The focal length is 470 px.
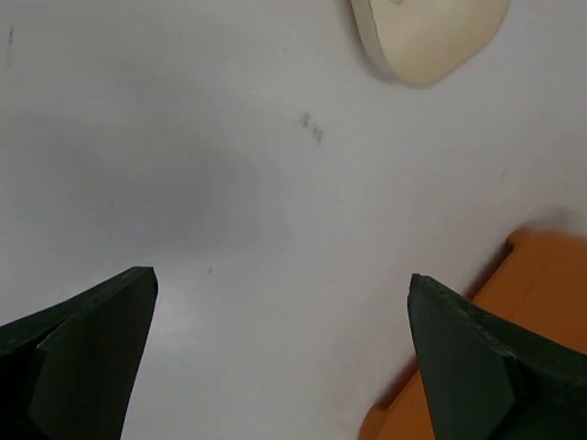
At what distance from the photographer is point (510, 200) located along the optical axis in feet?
1.647

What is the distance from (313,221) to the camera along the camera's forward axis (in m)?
0.339

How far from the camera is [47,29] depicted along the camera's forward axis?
0.209m

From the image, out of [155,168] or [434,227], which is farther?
[434,227]

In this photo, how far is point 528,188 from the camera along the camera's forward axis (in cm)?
51.9

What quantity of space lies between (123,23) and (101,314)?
16.9 centimetres

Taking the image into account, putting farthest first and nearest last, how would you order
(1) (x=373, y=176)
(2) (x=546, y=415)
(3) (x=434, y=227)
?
1. (3) (x=434, y=227)
2. (1) (x=373, y=176)
3. (2) (x=546, y=415)

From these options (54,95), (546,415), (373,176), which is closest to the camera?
(546,415)

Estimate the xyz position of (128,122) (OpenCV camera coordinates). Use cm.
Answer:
(-8.4, -5.0, 24.2)

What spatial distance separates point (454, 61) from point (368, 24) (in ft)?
0.266

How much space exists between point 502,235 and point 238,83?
370mm

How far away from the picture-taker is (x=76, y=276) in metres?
0.249

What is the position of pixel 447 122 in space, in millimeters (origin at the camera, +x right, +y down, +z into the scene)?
(130, -82, 397)

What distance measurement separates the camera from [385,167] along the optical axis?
1.204 ft

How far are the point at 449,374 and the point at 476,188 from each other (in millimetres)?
381

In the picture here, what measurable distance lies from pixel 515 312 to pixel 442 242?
10.2 centimetres

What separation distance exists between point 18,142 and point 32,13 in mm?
56

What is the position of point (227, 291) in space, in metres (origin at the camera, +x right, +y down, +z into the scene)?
(-0.044, 0.048, 0.312)

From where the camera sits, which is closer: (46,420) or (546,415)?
(546,415)

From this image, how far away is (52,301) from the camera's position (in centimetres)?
24.5

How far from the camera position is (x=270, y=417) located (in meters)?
0.375

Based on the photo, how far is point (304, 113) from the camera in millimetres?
306

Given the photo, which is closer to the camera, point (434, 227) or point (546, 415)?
point (546, 415)
